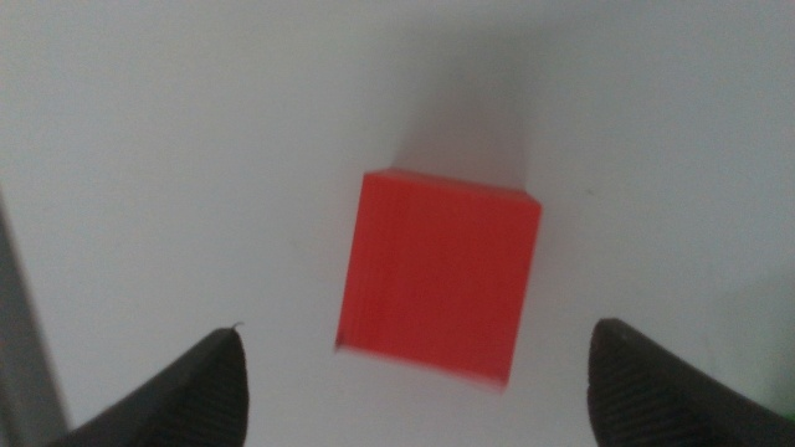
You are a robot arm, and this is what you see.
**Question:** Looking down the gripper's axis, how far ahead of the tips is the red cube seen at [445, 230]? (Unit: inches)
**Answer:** 1.8

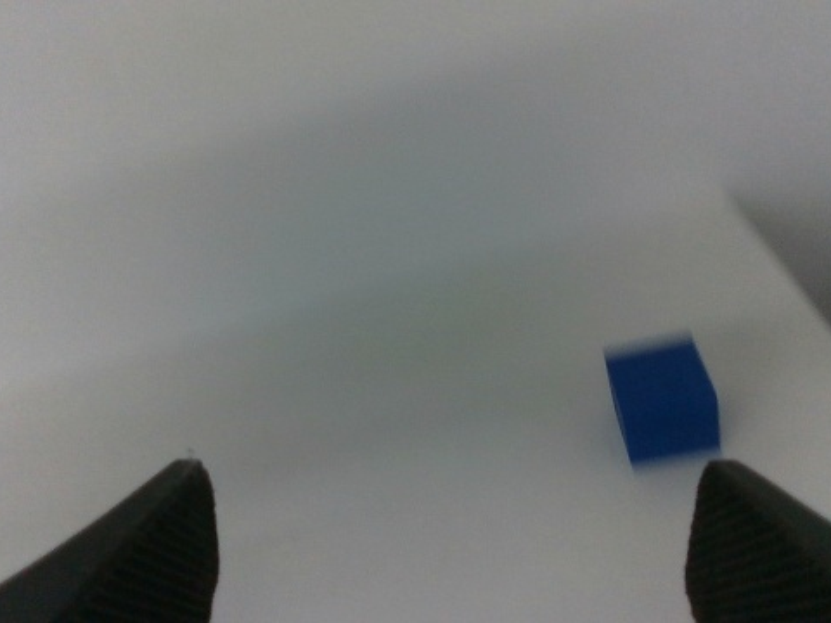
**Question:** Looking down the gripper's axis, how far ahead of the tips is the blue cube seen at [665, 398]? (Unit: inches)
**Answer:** 10.4

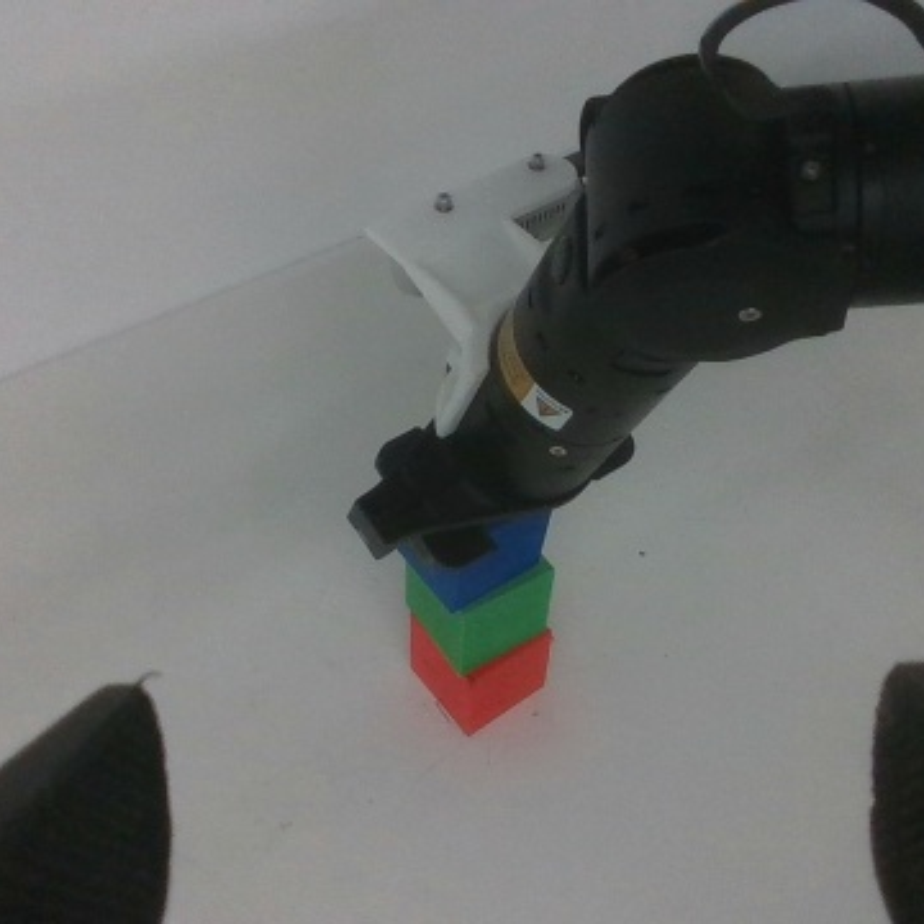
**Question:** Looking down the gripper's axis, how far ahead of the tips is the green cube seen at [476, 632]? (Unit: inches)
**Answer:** 14.3

